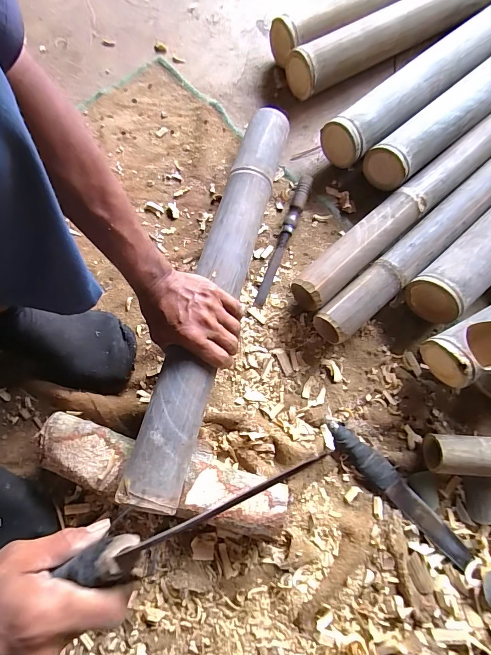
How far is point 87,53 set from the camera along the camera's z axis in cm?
64.3

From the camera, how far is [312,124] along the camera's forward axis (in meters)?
0.649

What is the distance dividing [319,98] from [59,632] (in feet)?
2.694

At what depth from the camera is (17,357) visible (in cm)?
47.6

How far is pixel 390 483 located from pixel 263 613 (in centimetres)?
24.1

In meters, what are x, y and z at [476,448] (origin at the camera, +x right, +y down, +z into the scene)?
(0.302, 0.161, 0.473)

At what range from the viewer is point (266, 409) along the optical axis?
0.509m

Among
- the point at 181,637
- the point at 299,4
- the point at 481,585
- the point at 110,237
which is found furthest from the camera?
the point at 299,4

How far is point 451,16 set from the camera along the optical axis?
26.16 inches

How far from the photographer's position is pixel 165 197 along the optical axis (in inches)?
22.83

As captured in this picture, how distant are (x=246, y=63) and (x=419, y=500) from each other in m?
0.815

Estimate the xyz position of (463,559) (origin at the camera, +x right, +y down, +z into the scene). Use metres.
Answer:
(0.291, 0.314, 0.478)

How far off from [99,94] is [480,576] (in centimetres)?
97.7

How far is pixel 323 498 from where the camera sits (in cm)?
48.4

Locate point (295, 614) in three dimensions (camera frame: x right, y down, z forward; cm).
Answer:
(6.2, 37.0, 43.7)

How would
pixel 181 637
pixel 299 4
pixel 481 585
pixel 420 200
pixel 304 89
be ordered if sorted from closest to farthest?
pixel 181 637 → pixel 481 585 → pixel 420 200 → pixel 304 89 → pixel 299 4

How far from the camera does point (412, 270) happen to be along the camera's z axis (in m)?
0.530

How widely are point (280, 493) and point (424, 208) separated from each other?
48.4 centimetres

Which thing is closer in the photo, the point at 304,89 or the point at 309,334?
the point at 309,334

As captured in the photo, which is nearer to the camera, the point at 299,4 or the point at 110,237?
the point at 110,237

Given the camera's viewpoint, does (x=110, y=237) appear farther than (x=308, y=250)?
No

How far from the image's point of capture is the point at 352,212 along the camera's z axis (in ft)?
1.986

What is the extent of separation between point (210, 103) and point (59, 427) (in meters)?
0.604
